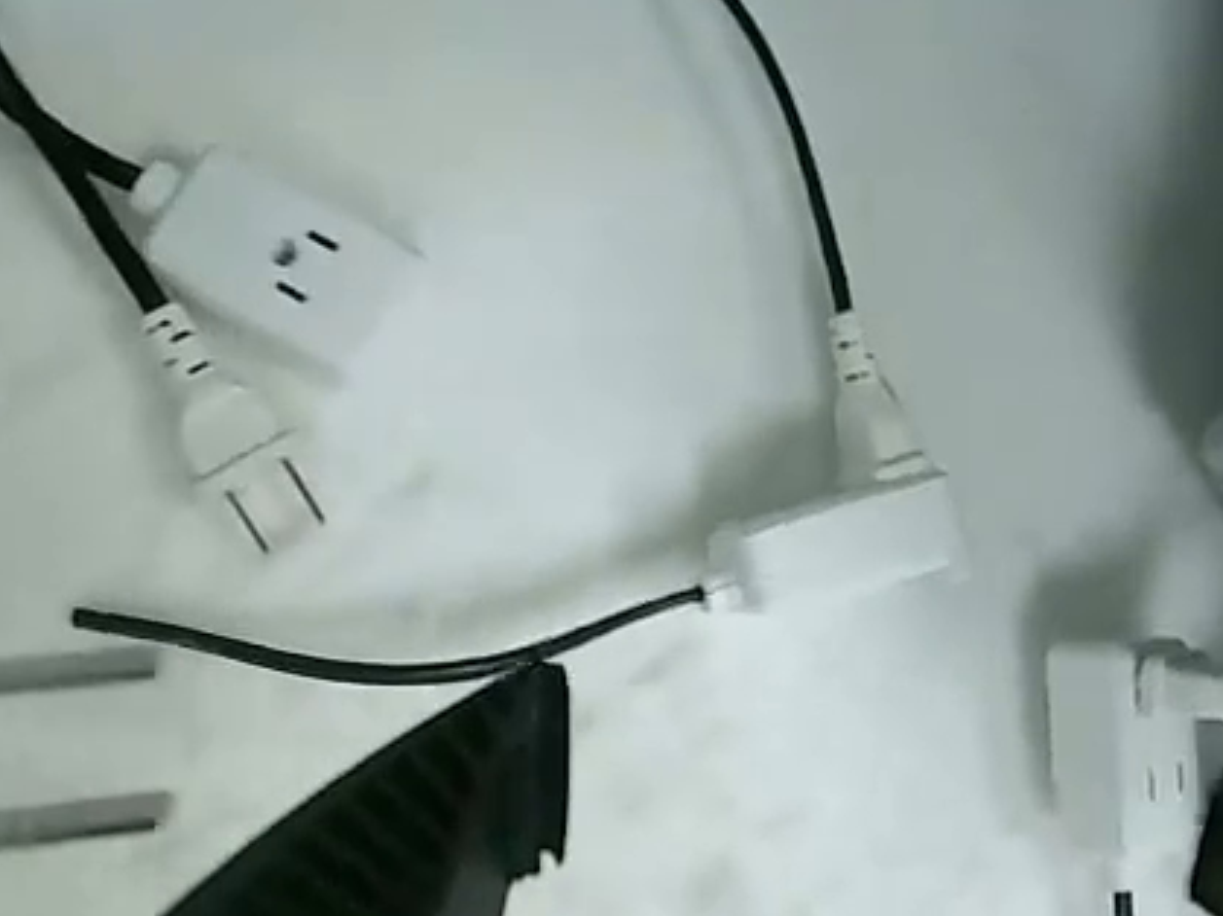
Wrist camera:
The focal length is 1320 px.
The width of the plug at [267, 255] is 1.1 inches.
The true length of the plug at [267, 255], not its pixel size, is 2.0 inches.
